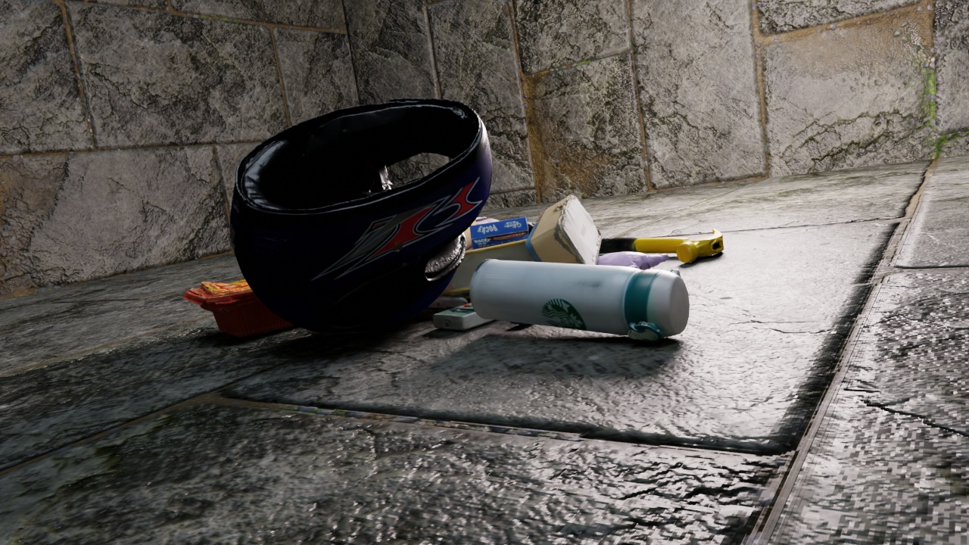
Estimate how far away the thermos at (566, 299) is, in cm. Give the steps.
Edges: (469, 291), (689, 308)
Physical size across the view ≈ 21.7 cm
Size in pixels = sqrt((689 - 469)^2 + (308 - 291)^2) = 221 px
Focal length ≈ 690 px
Depth = focal length * physical size / size in pixels = 690 * 21.7 / 221 = 67.8 cm
